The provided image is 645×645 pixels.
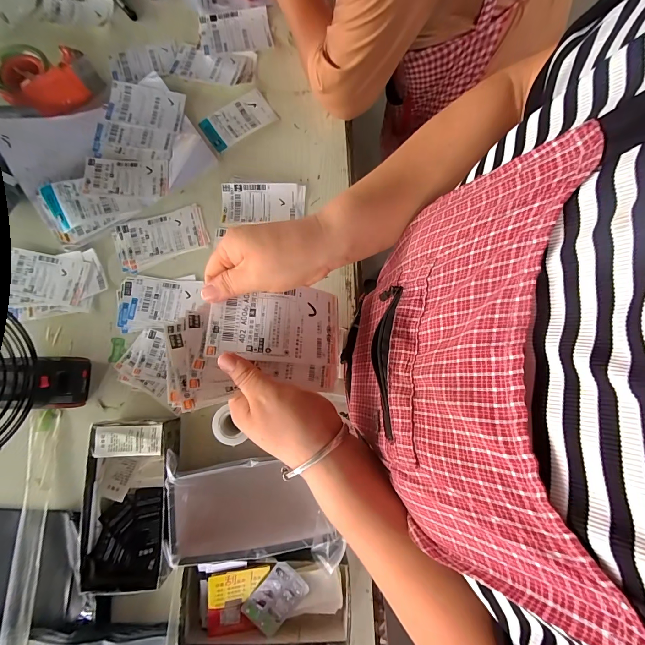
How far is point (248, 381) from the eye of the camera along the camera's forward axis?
263 millimetres

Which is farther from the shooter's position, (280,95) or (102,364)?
(280,95)

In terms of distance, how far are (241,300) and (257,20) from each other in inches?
26.72

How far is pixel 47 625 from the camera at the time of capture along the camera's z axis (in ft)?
1.373

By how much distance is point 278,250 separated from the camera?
0.256 m

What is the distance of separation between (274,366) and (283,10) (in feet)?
2.283

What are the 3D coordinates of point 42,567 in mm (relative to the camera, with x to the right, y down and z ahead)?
(-399, 350, 435)

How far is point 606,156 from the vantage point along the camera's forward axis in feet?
0.528

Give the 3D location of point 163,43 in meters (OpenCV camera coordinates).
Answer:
(-0.318, -0.553, 0.635)

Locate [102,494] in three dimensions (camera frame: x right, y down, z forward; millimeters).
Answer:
(-302, 237, 423)

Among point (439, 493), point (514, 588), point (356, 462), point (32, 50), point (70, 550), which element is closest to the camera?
point (514, 588)

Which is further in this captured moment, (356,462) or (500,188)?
(356,462)

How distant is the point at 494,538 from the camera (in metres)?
0.167

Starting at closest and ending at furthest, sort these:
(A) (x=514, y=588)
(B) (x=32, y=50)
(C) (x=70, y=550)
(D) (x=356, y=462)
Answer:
(A) (x=514, y=588)
(D) (x=356, y=462)
(C) (x=70, y=550)
(B) (x=32, y=50)

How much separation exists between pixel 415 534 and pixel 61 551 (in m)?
0.524

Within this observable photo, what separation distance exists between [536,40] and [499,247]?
695 mm

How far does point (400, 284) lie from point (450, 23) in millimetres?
575

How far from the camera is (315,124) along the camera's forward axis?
0.599 m

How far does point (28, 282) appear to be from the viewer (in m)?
0.519

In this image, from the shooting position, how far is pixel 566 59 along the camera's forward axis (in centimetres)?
22.4

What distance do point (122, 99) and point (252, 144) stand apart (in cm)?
25.4

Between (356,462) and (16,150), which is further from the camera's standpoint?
(16,150)

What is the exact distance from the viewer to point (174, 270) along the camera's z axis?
530 mm
